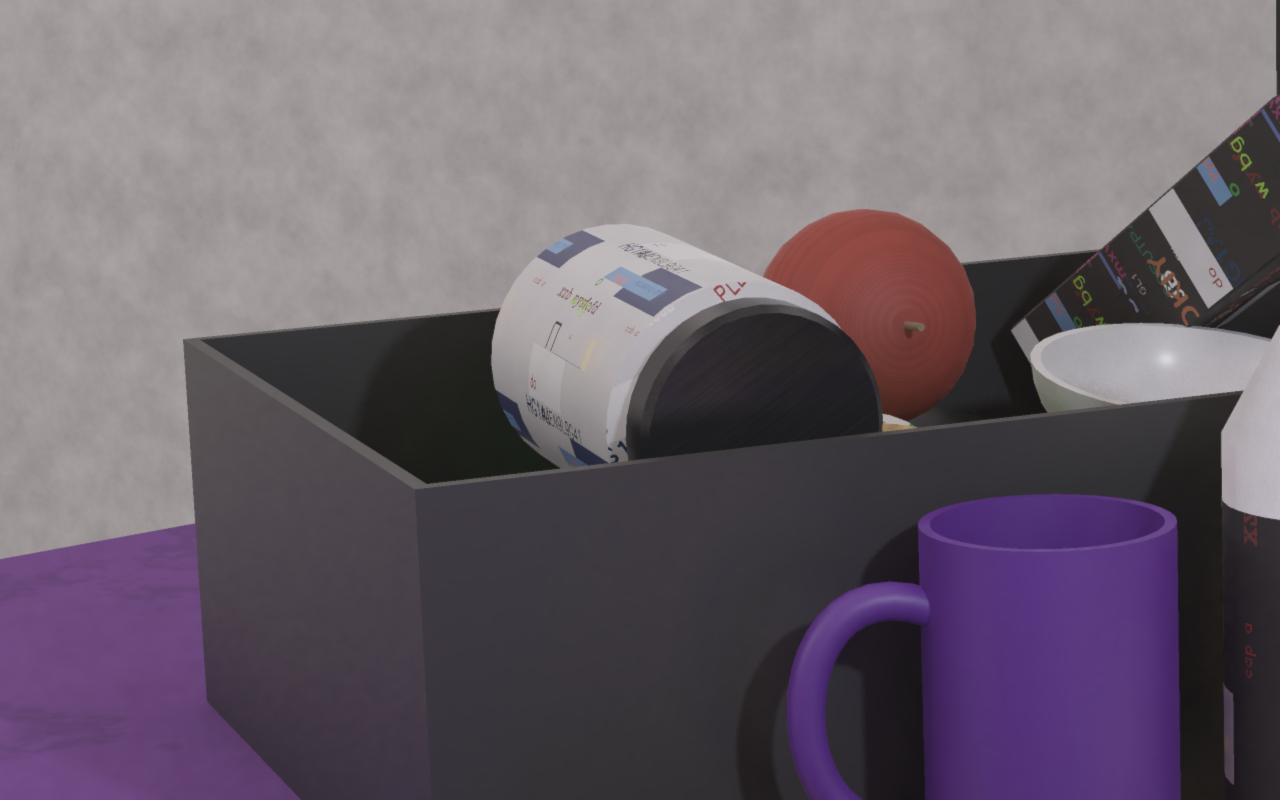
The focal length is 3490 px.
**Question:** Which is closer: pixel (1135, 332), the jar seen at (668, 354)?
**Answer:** The jar seen at (668, 354).

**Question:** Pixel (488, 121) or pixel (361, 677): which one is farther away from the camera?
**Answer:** Pixel (488, 121).

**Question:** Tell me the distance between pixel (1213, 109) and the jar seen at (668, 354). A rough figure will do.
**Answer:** 276 cm.

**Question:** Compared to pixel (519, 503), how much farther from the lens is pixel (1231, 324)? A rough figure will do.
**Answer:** 35 cm.

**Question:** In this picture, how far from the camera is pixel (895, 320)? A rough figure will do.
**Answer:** 107 cm.

